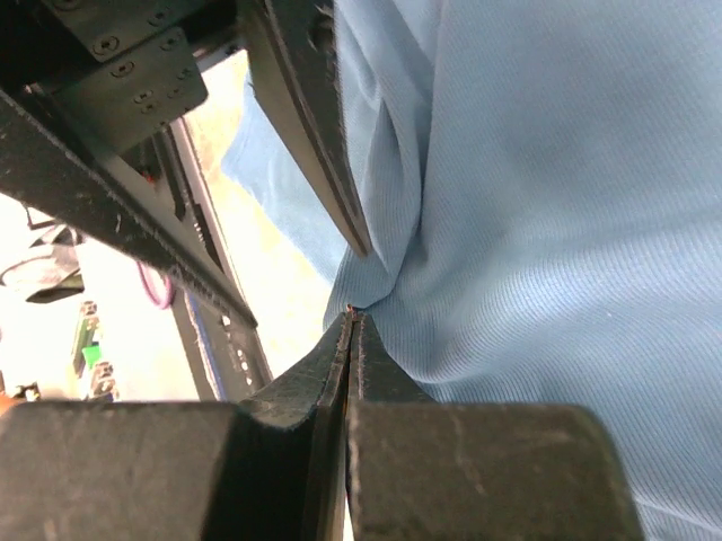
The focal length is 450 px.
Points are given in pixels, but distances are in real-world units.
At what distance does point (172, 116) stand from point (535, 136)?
128mm

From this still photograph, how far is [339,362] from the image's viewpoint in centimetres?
10.0

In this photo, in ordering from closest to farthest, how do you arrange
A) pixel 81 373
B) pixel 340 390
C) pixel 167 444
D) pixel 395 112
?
pixel 167 444 < pixel 340 390 < pixel 395 112 < pixel 81 373

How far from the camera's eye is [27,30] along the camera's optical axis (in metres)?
0.101

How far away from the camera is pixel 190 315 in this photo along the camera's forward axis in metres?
0.432

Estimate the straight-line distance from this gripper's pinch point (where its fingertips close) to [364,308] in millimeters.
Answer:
37

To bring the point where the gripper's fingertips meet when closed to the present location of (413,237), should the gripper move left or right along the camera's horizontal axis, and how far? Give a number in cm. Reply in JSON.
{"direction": "right", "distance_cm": 2.4}

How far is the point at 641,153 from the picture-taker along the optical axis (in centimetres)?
13.3

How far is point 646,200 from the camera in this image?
133 millimetres

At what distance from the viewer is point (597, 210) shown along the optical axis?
143 mm

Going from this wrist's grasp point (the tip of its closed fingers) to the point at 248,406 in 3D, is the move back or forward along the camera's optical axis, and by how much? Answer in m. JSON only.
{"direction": "back", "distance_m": 0.074}

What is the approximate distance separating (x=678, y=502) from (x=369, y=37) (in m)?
0.199

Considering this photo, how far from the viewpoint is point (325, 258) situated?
262 mm

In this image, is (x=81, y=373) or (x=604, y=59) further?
(x=81, y=373)

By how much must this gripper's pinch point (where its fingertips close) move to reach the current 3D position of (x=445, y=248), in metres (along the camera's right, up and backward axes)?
(0.036, 0.026, -0.029)

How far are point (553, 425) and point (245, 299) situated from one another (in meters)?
0.339

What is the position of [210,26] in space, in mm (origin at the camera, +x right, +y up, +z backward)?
(-50, 75, -137)

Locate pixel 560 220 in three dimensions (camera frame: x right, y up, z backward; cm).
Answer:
(6.5, 1.6, -15.2)

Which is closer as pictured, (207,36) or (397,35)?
(207,36)

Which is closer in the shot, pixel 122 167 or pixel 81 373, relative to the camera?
pixel 122 167

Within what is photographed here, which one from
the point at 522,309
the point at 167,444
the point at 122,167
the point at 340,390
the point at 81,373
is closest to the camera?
the point at 167,444

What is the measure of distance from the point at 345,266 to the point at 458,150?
6.3 cm

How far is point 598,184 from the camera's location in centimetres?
14.3

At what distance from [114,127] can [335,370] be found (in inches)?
4.34

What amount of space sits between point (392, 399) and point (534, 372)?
0.097m

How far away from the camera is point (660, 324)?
0.130 meters

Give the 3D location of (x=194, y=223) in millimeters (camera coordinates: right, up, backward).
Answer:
(-161, 41, -406)
